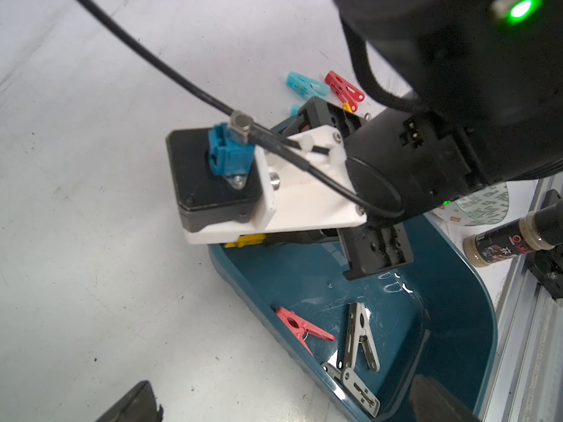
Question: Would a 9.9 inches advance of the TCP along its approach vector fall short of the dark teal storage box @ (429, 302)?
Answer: no

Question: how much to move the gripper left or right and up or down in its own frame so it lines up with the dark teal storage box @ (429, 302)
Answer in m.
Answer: 0.157 right, 0.094 down

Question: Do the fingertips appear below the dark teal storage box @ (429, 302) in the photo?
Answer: yes

